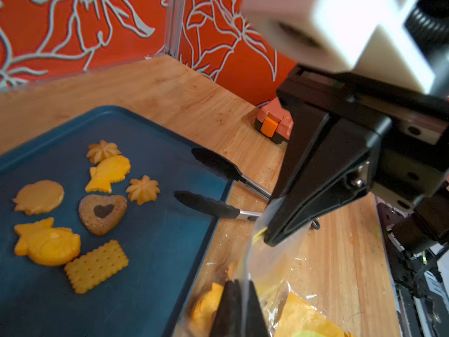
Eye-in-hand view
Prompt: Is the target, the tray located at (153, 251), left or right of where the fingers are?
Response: left

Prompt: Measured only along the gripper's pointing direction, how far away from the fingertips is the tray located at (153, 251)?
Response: about 4.6in

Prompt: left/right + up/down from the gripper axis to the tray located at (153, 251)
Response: left by 4.2in / down by 3.9in

